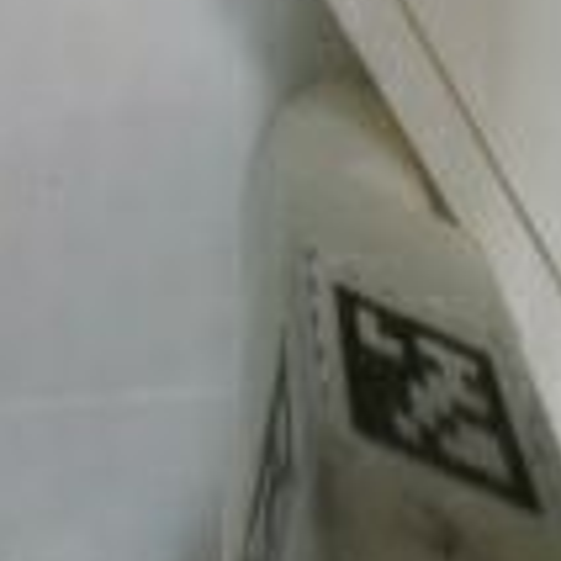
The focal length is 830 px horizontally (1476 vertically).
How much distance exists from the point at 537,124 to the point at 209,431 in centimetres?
7.0

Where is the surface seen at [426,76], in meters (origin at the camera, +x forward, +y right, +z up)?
(0.118, 0.021, 0.016)

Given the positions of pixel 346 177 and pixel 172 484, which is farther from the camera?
pixel 172 484

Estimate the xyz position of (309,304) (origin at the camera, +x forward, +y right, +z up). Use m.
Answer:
(0.094, 0.003, -0.002)

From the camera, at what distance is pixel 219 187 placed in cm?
14.7

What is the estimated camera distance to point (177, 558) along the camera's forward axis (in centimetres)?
16.4

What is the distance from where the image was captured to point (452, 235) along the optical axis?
0.122m

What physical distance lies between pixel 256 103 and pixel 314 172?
25 millimetres

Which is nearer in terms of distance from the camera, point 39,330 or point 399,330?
point 399,330

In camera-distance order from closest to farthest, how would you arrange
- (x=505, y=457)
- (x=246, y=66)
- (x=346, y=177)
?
(x=505, y=457)
(x=346, y=177)
(x=246, y=66)

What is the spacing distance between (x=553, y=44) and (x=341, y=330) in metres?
0.046

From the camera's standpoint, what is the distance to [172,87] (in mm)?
143

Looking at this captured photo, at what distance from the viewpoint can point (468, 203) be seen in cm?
12.2

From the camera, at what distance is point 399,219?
11.9cm

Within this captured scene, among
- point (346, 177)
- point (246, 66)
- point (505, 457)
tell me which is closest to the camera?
point (505, 457)

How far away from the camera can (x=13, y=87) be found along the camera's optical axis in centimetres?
14.2

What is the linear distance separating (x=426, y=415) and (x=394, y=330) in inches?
0.45

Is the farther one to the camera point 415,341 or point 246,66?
point 246,66

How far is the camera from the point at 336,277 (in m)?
0.101

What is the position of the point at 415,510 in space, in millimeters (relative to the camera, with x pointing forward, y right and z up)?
(75, 12, -12)

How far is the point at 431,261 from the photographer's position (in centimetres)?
11.3

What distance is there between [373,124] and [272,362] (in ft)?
0.129

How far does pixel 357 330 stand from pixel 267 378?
0.51 inches
